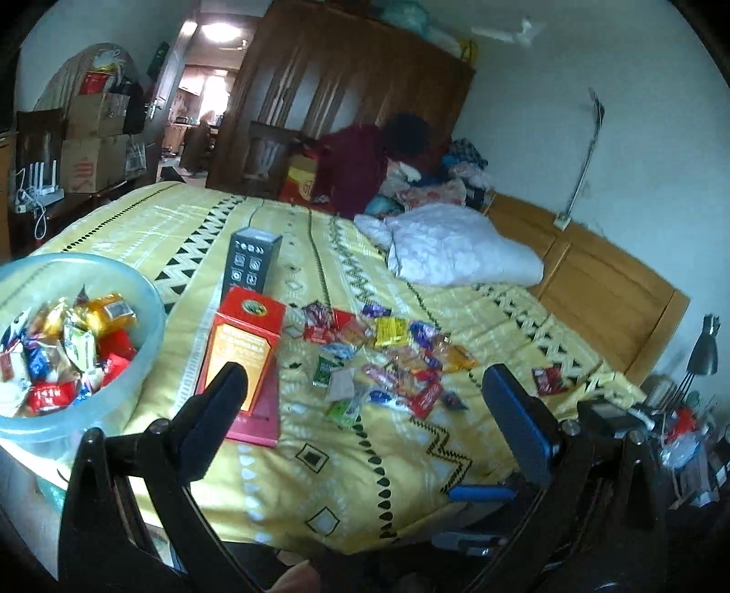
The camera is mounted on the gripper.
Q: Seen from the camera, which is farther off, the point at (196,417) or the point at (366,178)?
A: Out of the point at (196,417) and the point at (366,178), the one further from the camera is the point at (366,178).
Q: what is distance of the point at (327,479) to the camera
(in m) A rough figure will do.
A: Looking through the camera, the point at (327,479) is about 0.3 m away.
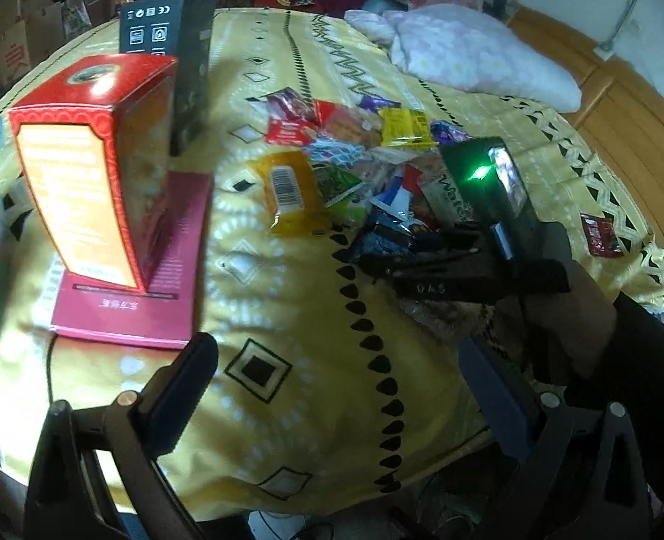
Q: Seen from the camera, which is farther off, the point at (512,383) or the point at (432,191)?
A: Out of the point at (512,383) and the point at (432,191), the one further from the camera is the point at (432,191).
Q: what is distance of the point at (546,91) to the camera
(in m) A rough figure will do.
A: Looking through the camera, the point at (546,91) is about 0.6 m away.
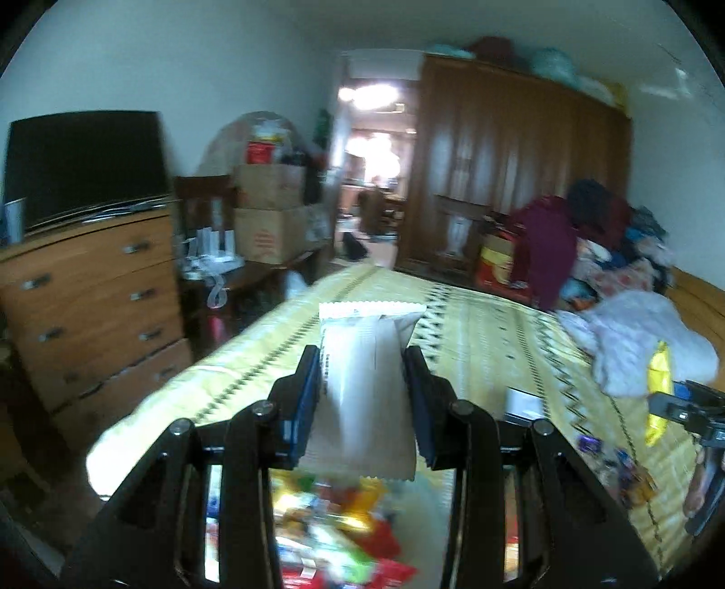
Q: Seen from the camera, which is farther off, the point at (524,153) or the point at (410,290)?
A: Out of the point at (524,153) and the point at (410,290), the one further from the camera is the point at (524,153).
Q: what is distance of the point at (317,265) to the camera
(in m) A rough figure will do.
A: Looking through the camera, the point at (317,265) is about 2.2 m away.
